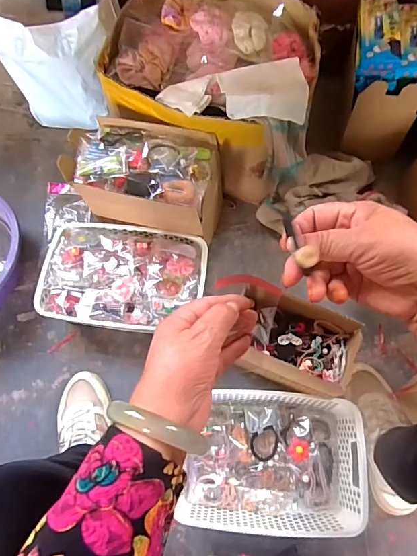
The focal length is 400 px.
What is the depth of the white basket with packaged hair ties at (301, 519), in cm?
65.8
